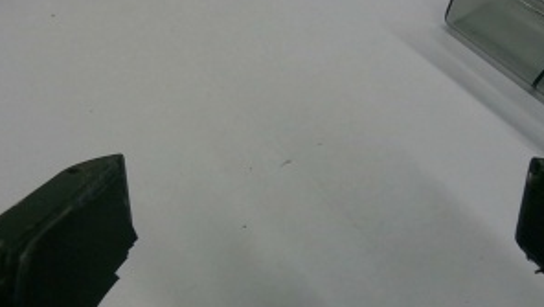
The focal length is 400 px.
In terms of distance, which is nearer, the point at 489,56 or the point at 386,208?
the point at 386,208

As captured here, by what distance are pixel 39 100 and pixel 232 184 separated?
0.114 m

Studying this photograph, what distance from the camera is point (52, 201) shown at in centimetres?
6.9

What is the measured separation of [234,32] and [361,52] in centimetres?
7.4

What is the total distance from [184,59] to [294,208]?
0.350 ft

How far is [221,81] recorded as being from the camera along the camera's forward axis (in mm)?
214

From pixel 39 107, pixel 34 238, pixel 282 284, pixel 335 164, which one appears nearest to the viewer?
pixel 34 238

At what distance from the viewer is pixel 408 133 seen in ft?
0.638

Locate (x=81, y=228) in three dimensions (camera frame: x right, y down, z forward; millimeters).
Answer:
(-33, 13, 71)

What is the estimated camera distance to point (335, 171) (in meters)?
0.185

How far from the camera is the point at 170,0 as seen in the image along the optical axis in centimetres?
24.8

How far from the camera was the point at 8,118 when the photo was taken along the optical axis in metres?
0.206

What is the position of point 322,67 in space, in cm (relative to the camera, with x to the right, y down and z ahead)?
(2.8, -4.7, 21.8)

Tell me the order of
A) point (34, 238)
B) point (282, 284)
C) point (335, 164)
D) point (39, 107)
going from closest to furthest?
point (34, 238) → point (282, 284) → point (335, 164) → point (39, 107)

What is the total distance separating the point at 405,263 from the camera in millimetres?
163

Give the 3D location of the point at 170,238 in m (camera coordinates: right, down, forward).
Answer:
(-0.043, 0.036, 0.172)

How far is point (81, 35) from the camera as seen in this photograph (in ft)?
0.770

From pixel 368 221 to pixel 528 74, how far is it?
0.388 feet

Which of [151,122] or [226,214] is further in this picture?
[151,122]

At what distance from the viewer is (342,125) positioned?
0.650 ft

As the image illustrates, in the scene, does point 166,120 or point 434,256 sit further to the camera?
point 166,120

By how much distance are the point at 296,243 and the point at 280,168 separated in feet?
0.120

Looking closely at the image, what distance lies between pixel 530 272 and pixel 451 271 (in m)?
0.033
